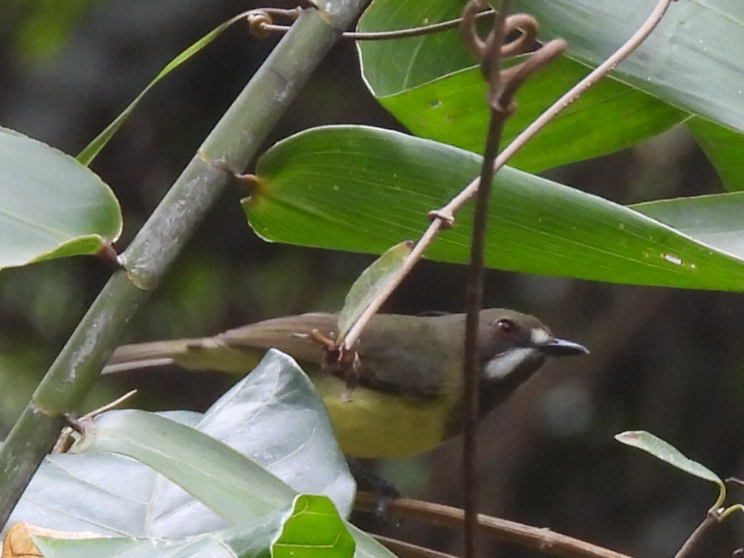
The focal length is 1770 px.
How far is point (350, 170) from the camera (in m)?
0.474
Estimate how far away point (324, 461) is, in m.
0.460
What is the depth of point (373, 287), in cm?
44.5
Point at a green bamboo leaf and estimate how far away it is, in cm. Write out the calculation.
Location: (165, 71)
Endpoints: (78, 159), (247, 11)
Span in the image = √((247 − 78)² + (159 − 11)²) = 225 px
Actual span ≈ 6.1 cm
Distance = focal length × actual span / span in the image = 1770 × 6.1 / 225 = 48.0 cm
